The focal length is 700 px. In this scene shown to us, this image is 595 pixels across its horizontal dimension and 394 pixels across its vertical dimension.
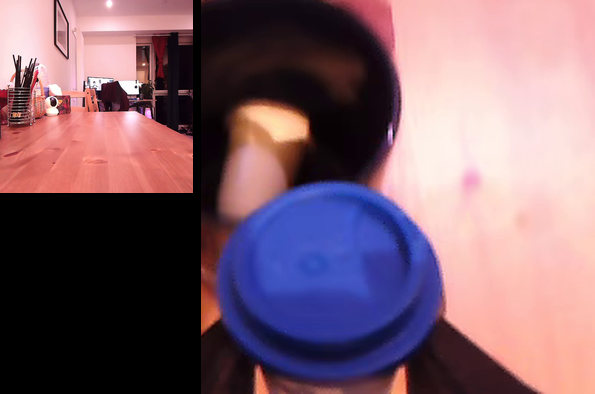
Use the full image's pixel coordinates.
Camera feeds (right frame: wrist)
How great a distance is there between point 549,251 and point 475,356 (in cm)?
19.4

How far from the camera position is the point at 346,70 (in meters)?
0.228

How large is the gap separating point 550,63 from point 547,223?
0.256 ft

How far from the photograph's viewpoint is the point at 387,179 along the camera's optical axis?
297 mm

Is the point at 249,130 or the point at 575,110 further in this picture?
the point at 575,110

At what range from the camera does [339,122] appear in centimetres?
25.3

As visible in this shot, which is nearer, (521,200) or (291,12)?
(291,12)

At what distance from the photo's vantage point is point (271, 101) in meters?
0.257

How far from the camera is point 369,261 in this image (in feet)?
0.365

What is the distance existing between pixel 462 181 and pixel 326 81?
0.086m

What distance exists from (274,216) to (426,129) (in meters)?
0.199

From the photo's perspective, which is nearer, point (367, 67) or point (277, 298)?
point (277, 298)

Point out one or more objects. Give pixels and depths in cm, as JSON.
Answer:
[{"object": "coffee capsule", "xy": [331, 285], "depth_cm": 10.8}]

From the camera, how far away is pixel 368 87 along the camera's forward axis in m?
0.221

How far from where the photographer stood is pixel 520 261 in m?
0.290

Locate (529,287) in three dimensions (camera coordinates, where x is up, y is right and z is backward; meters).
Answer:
(-0.036, 0.051, -0.286)

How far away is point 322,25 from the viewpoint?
22.0 centimetres

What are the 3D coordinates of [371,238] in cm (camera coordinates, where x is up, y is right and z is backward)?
(-0.7, -0.4, -11.4)
